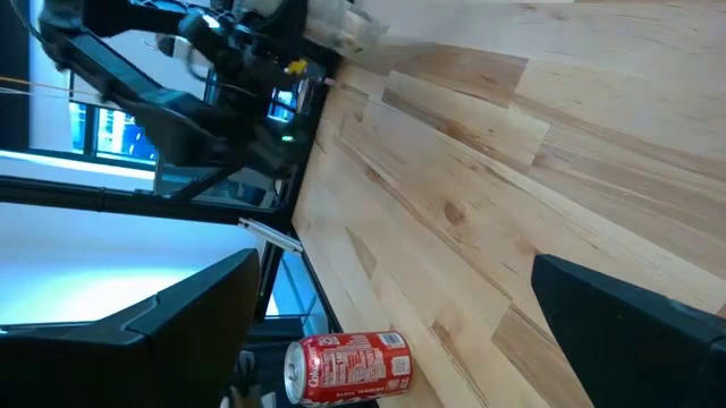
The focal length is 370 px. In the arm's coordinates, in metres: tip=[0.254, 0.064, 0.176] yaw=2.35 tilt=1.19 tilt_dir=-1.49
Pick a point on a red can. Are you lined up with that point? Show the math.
Red can: pixel (346, 368)
Spot straight below the gripper: (704, 286)
Error right in the image ≈ -0.252 m
Error up in the image ≈ -0.064 m
Image right, in the arm's axes = (cos(yaw), sin(yaw)) = (cos(2.35), sin(2.35)) = (-0.703, 0.711)
Image up, in the arm's axes = (-sin(yaw), cos(yaw)) = (-0.711, -0.703)
Move = error right · image right + error up · image up = -0.252 · (-0.703, 0.711) + (-0.064) · (-0.711, -0.703) = (0.223, -0.134) m
Target = tip + move = (0.254, 0.064) + (0.223, -0.134) = (0.477, -0.070) m
Length of the move = √(0.223² + (-0.134)²) = 0.260 m
Lined up (within 0.02 m)? 0.260 ≥ 0.02, so no
